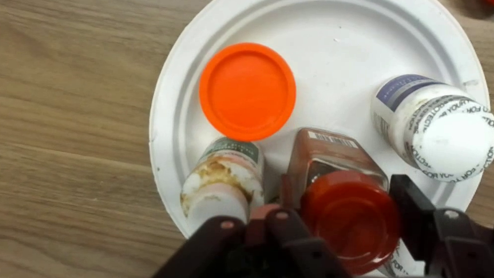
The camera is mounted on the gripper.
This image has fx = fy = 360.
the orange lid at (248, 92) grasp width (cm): 5.1
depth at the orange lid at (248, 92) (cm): 18.9
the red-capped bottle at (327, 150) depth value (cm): 19.1
